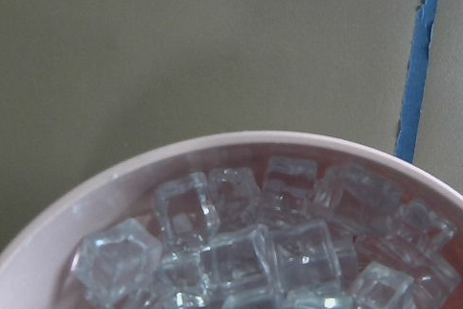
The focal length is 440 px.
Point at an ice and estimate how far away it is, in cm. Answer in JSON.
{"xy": [381, 291], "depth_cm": 17.2}
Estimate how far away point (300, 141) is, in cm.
13.2
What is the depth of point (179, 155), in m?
0.14
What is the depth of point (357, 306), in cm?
16.8
